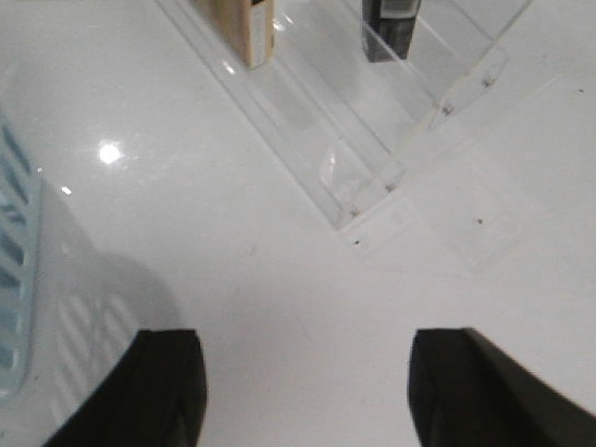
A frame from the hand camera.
**Question:** Checking: how far is pixel <474, 127> from my camera right now, in cm?
**Answer:** about 40.8 cm

**Question:** What's the z-distance of pixel <116, 58> from the camera, in cm?
**Answer:** about 41.5 cm

**Question:** Estimate the distance that separates pixel <594, 88> and pixel <413, 147>. Report lengths in cm.
**Answer:** about 15.8 cm

**Question:** Quick one: pixel <460, 252> or pixel <5, 235>, which is farther out from the camera?
**Answer:** pixel <460, 252>

**Question:** How much more remote from the camera is pixel <594, 88> than pixel <308, 405>, in cm?
**Answer:** about 9.9 cm

**Question:** distance from camera to pixel <413, 147>, in cm?
**Answer:** about 39.8 cm

